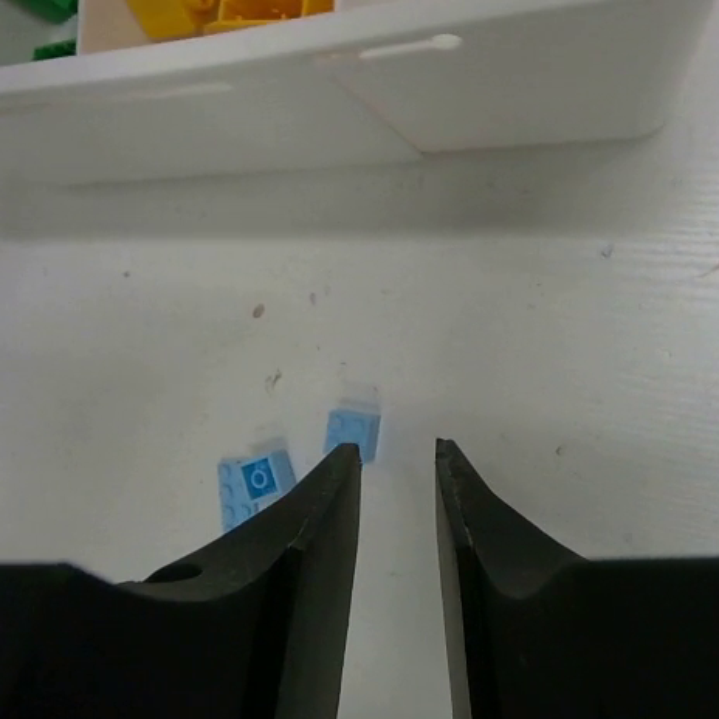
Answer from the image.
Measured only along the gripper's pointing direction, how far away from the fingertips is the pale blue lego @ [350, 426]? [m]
~0.042 m
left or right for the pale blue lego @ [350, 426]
left
